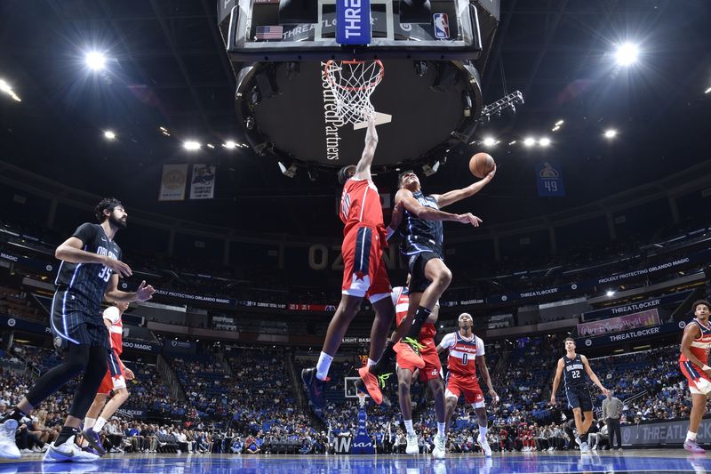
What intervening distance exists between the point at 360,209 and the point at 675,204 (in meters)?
33.5

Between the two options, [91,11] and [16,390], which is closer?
[91,11]

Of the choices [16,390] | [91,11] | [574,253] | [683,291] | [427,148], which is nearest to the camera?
[427,148]

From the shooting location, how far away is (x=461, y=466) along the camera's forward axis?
4.29m

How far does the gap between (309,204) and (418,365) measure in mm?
25012

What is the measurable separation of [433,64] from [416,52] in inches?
190

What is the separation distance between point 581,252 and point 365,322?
53.3 feet

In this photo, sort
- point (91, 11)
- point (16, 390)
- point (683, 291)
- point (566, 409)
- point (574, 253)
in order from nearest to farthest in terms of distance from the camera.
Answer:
point (91, 11) → point (16, 390) → point (566, 409) → point (683, 291) → point (574, 253)

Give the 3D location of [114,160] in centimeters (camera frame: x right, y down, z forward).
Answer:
(-1296, -411, 2605)

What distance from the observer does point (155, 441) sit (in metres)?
17.6

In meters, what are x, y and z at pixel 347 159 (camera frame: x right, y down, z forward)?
(-0.22, -2.25, 14.09)

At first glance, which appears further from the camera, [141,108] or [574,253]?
[574,253]

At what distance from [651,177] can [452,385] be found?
92.1 feet

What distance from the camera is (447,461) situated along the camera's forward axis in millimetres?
5531

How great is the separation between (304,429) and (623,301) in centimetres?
2220

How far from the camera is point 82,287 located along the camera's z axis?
14.4 ft

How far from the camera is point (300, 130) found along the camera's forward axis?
13.0 metres

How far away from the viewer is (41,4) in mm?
15727

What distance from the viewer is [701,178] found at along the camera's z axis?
29.5 m

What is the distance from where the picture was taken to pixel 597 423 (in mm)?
17312

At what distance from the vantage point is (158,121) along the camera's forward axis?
2166 cm

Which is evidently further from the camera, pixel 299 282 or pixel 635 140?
pixel 299 282

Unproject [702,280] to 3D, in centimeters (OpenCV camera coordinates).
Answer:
(2003, 251, 2798)
